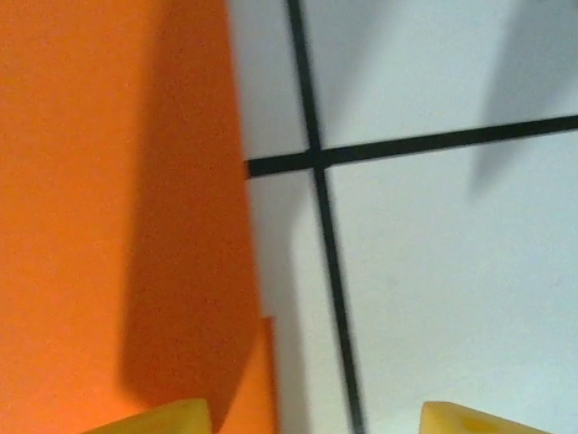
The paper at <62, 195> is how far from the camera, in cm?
Looks like 9.5 cm.

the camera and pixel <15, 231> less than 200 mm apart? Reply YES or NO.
YES

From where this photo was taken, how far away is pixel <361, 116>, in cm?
Looks like 10.8 cm.

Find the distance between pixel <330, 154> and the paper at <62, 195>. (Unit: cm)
Close to 5.5 cm.

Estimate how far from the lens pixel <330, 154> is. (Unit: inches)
Depth: 4.2 in.

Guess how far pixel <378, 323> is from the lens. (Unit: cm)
Somewhere near 11.1 cm.

